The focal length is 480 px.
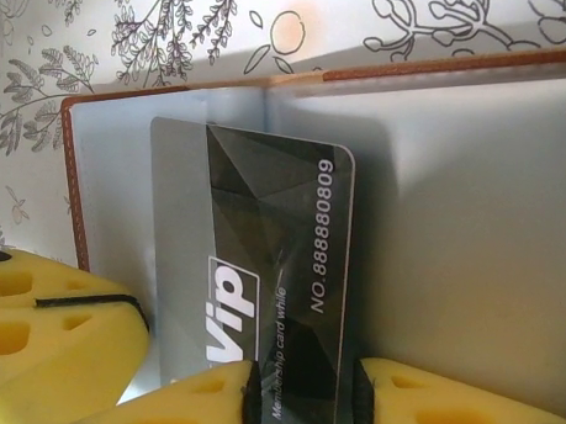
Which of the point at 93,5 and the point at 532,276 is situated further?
the point at 93,5

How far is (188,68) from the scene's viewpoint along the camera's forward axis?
0.394ft

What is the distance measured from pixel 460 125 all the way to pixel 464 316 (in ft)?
0.10

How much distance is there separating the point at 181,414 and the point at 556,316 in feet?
0.18

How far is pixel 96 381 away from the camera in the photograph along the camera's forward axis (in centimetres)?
11.1

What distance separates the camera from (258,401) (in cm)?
9.0

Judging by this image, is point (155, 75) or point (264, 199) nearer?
point (264, 199)

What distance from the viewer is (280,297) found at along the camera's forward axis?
0.09 metres

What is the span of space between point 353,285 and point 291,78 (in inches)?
1.66

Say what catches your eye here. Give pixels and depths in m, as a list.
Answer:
- dark grey credit card (274, 260): 0.090 m

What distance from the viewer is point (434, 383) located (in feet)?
0.25

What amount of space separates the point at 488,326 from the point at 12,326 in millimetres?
96

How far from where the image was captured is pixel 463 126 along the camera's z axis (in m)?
0.07

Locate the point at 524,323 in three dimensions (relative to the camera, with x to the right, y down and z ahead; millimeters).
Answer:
(36, 17, 70)

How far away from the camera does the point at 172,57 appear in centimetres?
12.3

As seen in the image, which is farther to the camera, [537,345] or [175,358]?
[175,358]

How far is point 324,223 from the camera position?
82mm

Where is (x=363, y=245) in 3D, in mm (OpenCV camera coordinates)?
(14, 6, 86)
